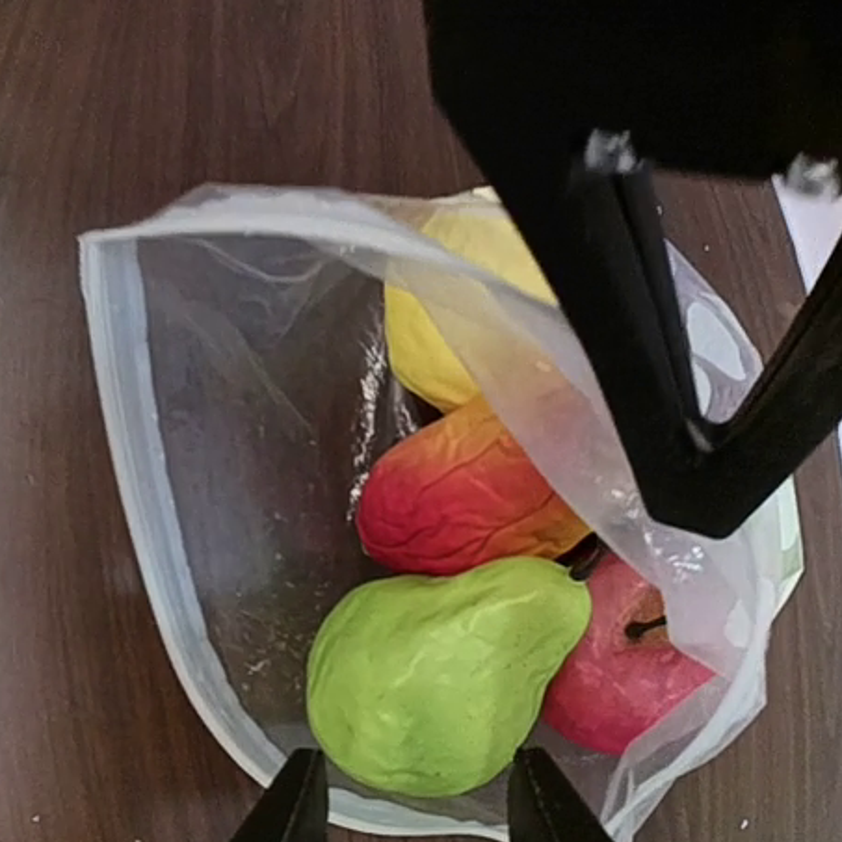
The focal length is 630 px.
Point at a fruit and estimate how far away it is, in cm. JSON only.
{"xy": [430, 670], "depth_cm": 15.2}
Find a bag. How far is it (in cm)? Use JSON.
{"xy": [253, 400], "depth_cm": 25.0}
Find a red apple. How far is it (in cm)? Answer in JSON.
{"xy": [625, 677], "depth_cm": 17.9}
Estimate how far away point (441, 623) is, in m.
0.15
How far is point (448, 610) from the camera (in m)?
0.16
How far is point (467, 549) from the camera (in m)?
0.17
